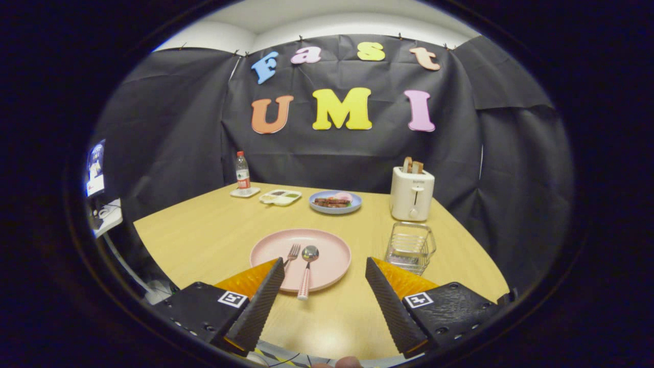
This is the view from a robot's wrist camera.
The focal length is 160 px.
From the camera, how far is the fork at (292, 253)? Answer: About 31.9cm
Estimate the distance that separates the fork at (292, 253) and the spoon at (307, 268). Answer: About 6.8cm
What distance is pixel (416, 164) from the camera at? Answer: About 52.9cm
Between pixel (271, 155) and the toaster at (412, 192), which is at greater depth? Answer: Pixel (271, 155)
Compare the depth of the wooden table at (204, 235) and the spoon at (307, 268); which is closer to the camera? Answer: The spoon
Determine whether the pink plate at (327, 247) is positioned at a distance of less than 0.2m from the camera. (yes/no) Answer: No
